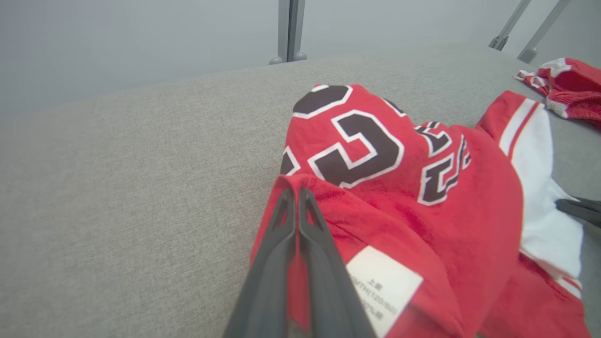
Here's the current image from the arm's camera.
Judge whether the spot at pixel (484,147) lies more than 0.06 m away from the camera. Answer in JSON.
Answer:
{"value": true}
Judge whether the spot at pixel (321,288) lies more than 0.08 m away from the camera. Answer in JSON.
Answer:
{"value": false}
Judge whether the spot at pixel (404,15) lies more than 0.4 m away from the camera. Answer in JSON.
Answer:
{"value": true}
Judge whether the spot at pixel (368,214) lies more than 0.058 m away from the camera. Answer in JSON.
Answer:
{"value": true}
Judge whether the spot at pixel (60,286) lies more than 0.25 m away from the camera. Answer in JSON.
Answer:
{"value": false}
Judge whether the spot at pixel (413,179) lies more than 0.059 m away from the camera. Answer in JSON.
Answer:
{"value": true}
